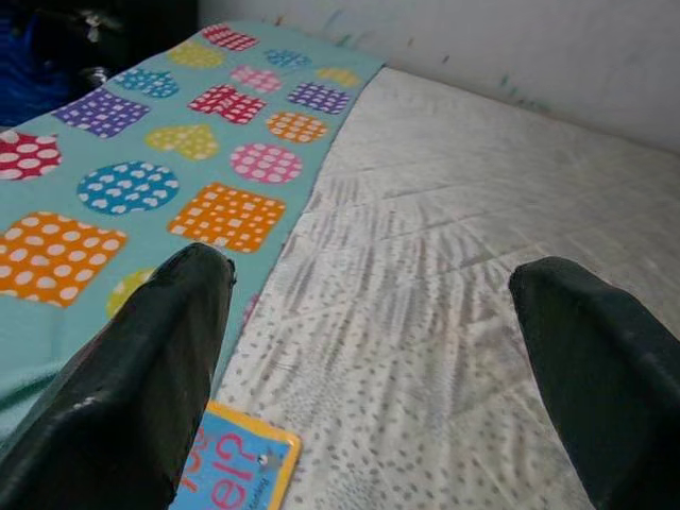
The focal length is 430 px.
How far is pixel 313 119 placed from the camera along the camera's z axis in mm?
926

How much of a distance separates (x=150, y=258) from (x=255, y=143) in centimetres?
34.1

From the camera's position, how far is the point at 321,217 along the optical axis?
684mm

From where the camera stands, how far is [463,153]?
95.4cm

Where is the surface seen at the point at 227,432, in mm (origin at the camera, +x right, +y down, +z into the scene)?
(-102, 166, 397)

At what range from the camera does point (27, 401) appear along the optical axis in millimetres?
377

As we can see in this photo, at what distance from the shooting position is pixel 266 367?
0.466 m

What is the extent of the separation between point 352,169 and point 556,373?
29.46 inches

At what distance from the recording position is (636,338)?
2.59 inches

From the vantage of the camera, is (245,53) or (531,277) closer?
(531,277)

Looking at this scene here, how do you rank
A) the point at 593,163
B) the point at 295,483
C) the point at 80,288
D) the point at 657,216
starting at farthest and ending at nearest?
the point at 593,163 > the point at 657,216 > the point at 80,288 > the point at 295,483

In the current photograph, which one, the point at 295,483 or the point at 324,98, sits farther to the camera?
the point at 324,98

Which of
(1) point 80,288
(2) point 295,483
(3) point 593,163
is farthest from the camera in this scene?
(3) point 593,163

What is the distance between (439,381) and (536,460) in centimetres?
12.1

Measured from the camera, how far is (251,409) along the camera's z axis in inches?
16.81

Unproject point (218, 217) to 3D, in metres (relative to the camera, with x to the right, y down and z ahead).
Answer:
(-0.175, -0.049, 0.631)

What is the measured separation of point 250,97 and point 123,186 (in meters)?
0.399

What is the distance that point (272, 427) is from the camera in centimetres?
41.2

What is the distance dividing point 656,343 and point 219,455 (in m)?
0.387

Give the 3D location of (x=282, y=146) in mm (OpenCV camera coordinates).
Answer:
(-108, -198, 819)

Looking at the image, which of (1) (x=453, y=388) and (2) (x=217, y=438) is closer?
(2) (x=217, y=438)

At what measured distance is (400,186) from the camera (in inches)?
31.50

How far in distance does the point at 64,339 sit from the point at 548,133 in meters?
1.167
